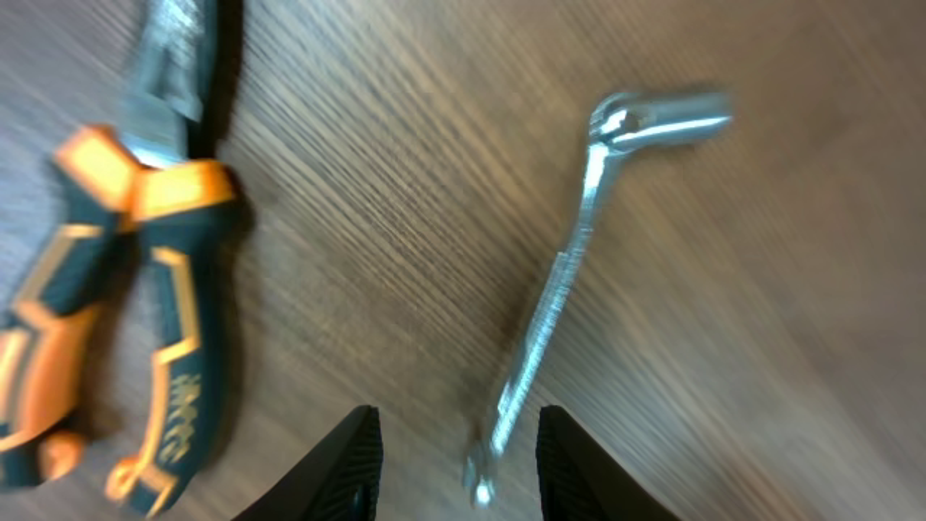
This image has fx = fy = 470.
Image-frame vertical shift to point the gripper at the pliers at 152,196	up
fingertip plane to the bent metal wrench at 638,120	70 mm
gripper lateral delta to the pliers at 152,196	left: 74 mm
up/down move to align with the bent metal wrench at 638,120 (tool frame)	up: 49 mm
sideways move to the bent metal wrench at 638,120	right: 52 mm
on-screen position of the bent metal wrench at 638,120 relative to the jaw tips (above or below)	above
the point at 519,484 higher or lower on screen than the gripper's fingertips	lower
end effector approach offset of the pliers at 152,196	37 mm
